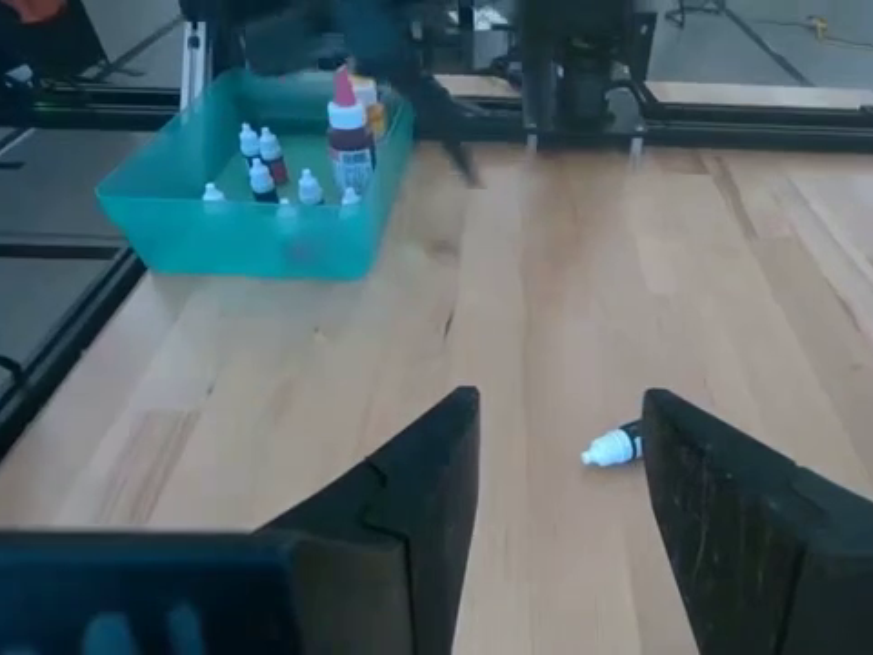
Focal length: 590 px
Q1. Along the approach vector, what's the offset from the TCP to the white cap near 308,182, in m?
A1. ~0.370 m

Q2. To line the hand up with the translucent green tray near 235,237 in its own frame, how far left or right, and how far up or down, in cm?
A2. 19.8 cm left; 3.2 cm down

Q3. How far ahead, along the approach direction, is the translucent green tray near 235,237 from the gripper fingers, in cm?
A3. ~30.8 cm

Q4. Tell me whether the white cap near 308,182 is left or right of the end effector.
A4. left

